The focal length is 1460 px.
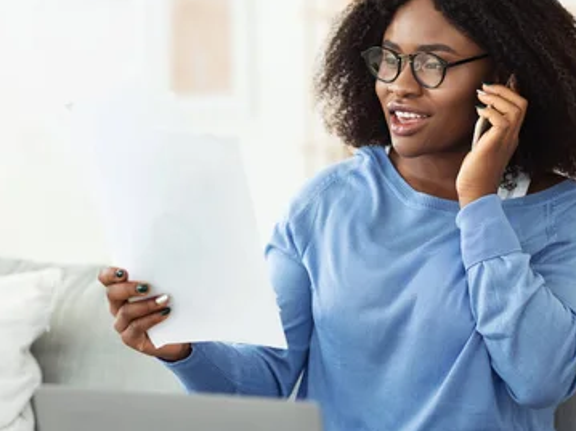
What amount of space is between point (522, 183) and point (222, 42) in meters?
2.85

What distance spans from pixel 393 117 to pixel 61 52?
3.12 metres

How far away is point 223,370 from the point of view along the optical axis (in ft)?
6.12

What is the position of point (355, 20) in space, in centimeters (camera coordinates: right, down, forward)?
(10, -28, 212)

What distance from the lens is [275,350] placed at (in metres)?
1.98

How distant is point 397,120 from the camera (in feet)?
6.40

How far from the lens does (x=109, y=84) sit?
4.86 m

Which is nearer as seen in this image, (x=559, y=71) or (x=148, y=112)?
(x=148, y=112)

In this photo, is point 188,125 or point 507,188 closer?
point 188,125

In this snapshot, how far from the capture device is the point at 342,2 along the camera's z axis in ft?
15.4

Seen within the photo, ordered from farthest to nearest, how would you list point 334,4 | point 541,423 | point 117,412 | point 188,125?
point 334,4, point 541,423, point 188,125, point 117,412

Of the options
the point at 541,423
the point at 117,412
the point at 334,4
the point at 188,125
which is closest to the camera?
the point at 117,412

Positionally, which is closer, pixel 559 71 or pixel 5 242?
pixel 559 71

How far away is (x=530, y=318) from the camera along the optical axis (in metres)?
1.78

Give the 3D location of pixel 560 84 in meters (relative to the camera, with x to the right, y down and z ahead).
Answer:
(0.37, -0.18, 1.98)

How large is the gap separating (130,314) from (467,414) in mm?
477

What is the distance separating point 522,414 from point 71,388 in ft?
2.49

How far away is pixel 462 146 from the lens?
200 centimetres

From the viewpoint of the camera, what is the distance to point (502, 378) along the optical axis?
1.85 metres

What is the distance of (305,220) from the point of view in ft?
6.63

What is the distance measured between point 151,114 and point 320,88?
718 mm

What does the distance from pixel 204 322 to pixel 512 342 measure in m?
0.41

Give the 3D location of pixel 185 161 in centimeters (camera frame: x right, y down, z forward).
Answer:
(-11, -6, 152)
